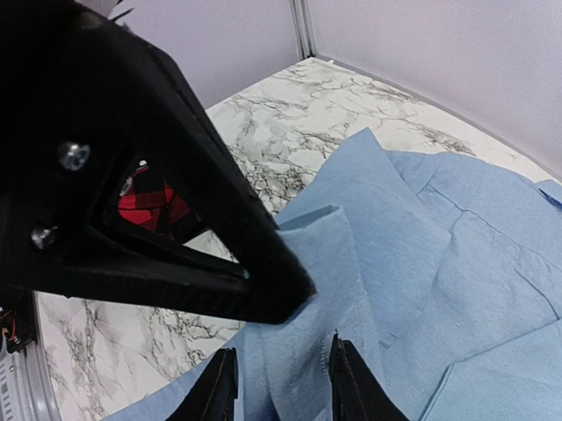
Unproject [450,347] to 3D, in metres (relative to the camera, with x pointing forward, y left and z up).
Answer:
(0.222, -0.160, -0.126)

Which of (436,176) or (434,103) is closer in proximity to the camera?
(436,176)

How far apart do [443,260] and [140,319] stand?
341 mm

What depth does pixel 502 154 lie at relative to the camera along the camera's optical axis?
352 millimetres

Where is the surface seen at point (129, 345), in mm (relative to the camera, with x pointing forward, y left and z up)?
(289, 162, -154)

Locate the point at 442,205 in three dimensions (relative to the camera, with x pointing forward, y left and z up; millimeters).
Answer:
(323, -201, 3)

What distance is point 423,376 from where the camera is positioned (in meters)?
0.212

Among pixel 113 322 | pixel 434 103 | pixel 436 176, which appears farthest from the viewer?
pixel 434 103

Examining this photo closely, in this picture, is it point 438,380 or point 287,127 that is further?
point 287,127

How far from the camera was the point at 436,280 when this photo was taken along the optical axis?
0.269 metres

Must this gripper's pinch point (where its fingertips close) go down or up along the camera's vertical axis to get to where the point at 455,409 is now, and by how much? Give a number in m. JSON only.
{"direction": "down", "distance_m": 0.118}

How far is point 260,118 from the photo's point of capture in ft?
1.665

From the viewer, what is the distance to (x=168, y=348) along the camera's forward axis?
0.920 feet

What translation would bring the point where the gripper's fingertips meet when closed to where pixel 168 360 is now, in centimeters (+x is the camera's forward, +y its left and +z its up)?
(17.9, 11.0, -10.5)

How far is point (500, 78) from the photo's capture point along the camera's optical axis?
1.089 ft

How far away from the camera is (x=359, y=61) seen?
1.887ft

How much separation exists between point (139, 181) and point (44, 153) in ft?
1.119

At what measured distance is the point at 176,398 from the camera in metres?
0.245

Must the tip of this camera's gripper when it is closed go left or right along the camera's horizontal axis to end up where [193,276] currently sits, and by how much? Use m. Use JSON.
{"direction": "left", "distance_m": 0.021}

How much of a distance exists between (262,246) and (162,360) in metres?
0.278

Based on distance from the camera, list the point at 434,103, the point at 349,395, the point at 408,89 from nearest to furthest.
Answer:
the point at 349,395 < the point at 434,103 < the point at 408,89

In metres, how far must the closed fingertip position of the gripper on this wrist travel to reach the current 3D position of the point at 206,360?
0.210

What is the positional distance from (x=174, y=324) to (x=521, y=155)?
1.711ft

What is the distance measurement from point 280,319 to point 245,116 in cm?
48.8

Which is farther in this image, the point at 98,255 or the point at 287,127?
the point at 287,127

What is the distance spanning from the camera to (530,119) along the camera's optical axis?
32.1cm

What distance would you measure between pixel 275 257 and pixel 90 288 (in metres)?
0.045
